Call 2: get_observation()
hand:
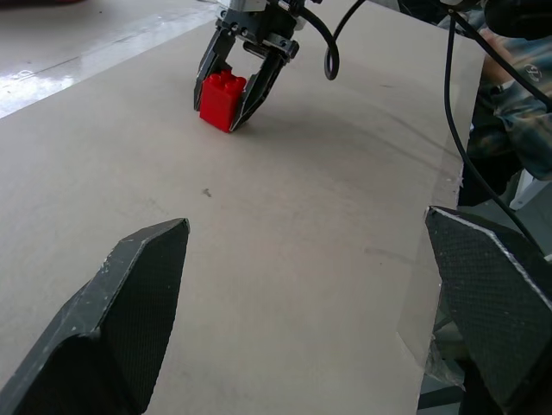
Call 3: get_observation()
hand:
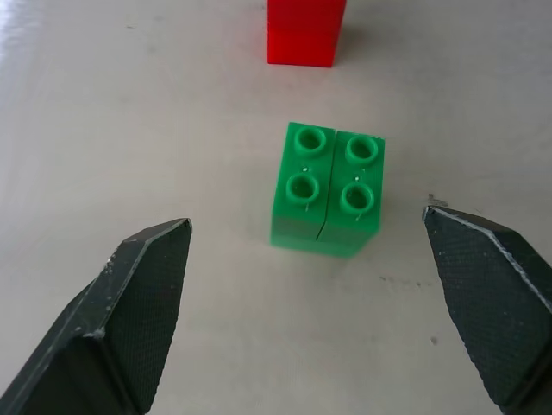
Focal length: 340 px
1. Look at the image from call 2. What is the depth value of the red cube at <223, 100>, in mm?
The camera is 284 millimeters from the red cube at <223, 100>.
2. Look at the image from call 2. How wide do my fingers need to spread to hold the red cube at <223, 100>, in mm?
Looks like 33 millimeters.
